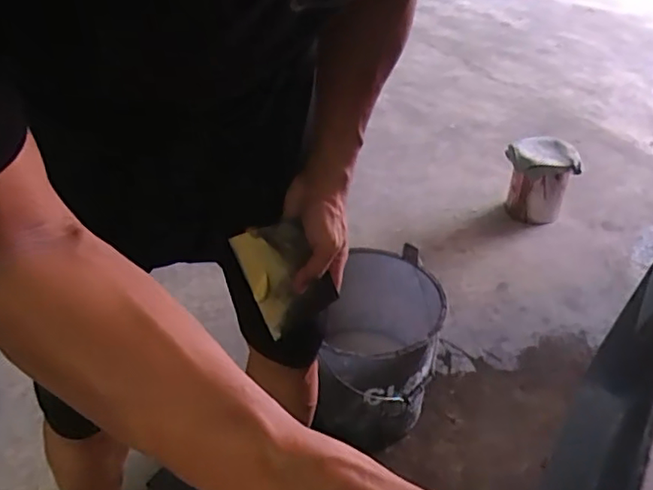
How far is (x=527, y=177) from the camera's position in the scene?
1.804 metres

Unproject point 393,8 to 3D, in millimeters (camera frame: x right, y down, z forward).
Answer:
(59, -209, 500)

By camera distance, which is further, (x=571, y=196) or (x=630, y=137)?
(x=630, y=137)

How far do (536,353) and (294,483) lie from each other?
1.229 metres

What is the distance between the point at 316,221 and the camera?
0.586 meters

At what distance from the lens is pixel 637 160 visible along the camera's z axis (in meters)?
2.287

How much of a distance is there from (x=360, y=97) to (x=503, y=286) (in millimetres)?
1123

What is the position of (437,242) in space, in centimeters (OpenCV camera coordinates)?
(35.6, -0.8, 180.3)

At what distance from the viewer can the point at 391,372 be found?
3.242 feet

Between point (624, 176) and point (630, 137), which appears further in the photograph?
point (630, 137)

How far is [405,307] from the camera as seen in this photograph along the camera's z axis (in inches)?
46.97

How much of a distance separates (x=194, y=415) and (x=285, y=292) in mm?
348

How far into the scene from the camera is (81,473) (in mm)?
716

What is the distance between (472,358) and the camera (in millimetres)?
1335

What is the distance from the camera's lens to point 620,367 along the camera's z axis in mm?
514

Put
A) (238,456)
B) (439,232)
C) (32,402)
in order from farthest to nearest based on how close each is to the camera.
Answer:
(439,232)
(32,402)
(238,456)

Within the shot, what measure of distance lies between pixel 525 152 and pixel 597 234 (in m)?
0.356

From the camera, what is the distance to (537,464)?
109.1 centimetres

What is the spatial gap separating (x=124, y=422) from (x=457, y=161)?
211.0 cm

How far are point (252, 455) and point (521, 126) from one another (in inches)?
104.82

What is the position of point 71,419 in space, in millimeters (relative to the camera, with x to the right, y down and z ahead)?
(-308, 211, 673)

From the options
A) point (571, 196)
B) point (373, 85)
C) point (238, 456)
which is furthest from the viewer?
point (571, 196)
